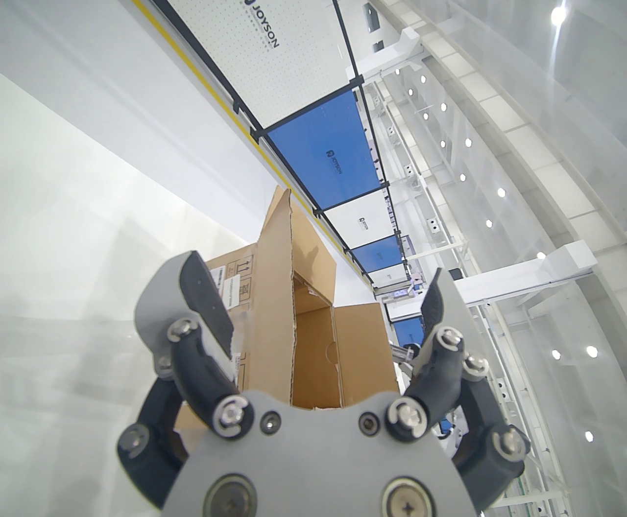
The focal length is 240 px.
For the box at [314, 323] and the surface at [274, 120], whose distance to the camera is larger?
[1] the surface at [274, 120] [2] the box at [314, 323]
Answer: 1
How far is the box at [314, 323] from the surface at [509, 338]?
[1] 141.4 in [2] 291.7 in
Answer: 2
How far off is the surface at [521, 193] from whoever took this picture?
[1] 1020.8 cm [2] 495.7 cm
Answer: 2
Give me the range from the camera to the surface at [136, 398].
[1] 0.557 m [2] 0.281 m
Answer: 2
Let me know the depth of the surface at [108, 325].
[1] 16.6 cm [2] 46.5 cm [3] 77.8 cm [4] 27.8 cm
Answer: 4
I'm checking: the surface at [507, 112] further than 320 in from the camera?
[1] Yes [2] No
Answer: 2
